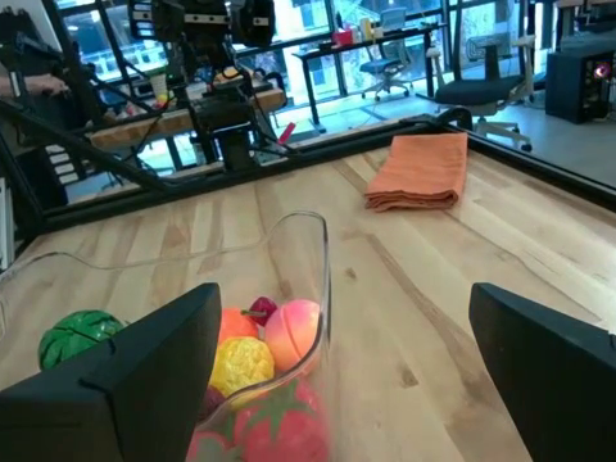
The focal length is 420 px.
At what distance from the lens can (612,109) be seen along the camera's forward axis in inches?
127.87

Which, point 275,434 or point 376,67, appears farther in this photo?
point 376,67

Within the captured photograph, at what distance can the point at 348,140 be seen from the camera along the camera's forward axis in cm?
80.8

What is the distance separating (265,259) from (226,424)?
0.261m

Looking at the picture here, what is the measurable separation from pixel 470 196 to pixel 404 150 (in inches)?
7.30

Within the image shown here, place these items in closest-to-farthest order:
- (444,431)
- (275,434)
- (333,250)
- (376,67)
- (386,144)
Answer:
(275,434) → (444,431) → (333,250) → (386,144) → (376,67)

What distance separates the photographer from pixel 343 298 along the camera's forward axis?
1.266 feet

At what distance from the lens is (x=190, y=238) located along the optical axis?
1.904 feet

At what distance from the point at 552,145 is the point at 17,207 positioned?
315.3 cm

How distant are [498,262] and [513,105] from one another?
416.2 centimetres

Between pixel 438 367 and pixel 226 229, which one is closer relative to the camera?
pixel 438 367

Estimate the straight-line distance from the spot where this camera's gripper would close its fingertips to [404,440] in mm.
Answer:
183

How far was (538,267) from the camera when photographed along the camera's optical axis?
0.367m

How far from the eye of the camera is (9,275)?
1.900ft

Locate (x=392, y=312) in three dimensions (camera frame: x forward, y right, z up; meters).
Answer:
(0.355, 0.072, -0.069)

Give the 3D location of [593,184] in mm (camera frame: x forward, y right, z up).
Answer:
(447, 314, 51)

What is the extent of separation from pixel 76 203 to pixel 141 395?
2.632 ft

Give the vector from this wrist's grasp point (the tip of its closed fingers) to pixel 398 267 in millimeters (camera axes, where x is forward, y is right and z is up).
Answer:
(303, 77, -18)

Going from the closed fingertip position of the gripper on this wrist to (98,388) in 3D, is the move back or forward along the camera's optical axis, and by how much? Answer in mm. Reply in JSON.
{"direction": "back", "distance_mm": 52}

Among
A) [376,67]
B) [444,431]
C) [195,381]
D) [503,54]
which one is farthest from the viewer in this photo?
[376,67]

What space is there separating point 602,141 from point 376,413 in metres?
3.255

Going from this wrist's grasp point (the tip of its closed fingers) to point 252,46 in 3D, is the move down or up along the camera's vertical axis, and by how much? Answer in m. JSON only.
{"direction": "up", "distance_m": 0.264}

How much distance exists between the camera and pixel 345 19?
371.7cm

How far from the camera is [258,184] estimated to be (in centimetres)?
72.6

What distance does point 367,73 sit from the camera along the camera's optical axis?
3862 mm

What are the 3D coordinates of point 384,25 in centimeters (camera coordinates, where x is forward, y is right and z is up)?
(378.2, 70.2, 188.6)

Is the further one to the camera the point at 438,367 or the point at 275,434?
the point at 438,367
